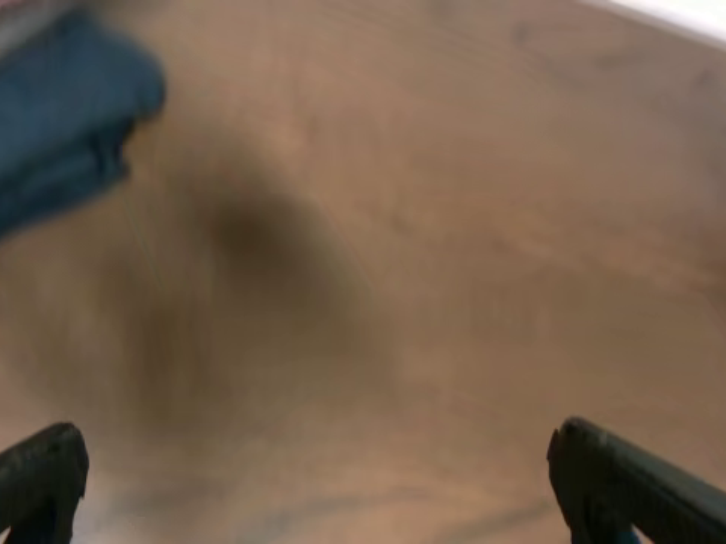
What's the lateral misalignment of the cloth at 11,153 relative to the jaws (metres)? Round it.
Left: 0.16 metres
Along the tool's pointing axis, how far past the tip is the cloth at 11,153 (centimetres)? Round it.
18 centimetres
